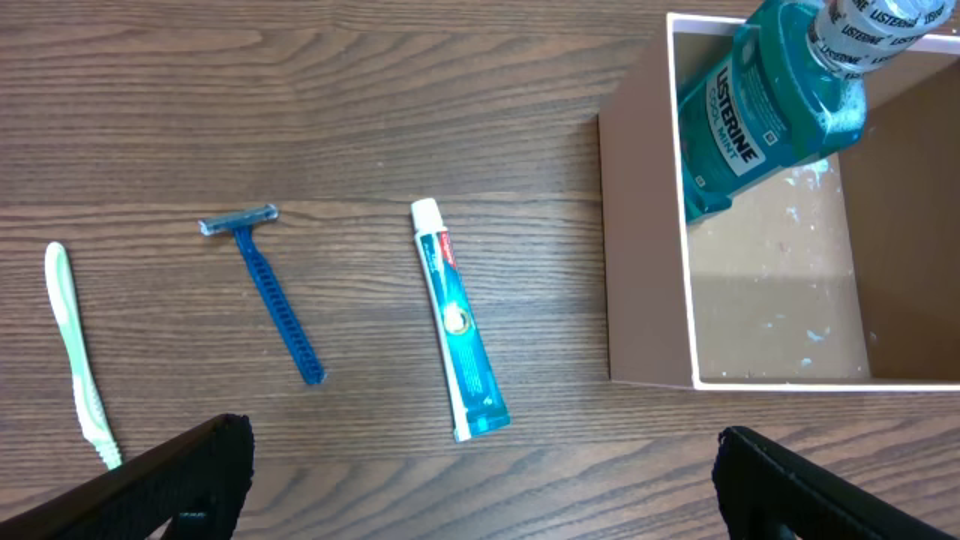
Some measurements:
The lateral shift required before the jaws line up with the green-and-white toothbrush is 24.0 centimeters left.
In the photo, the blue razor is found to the left of the gripper.
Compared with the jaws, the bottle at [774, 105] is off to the right.
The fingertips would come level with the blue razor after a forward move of 19.9 centimeters.
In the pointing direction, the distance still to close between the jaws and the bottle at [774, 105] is 15.6 centimeters.
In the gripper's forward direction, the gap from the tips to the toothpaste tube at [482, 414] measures 14.9 centimeters.
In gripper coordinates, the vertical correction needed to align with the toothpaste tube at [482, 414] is 12.9 centimeters down.
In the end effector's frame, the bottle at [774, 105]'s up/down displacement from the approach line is 4.4 centimeters up.
